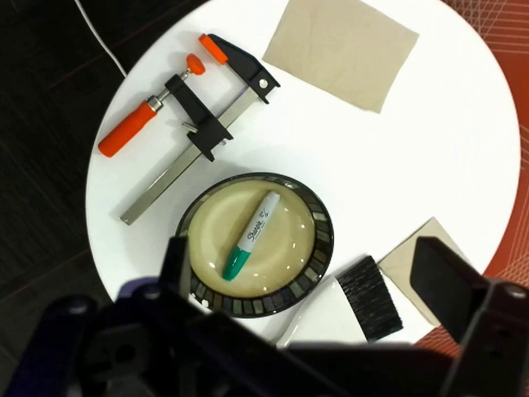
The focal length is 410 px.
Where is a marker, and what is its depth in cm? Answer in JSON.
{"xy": [242, 250], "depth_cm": 52.1}
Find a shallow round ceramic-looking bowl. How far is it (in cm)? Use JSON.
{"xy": [279, 275], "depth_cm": 56.5}
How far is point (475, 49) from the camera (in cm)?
50.8
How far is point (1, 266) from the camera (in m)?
1.299
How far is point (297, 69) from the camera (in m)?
0.488
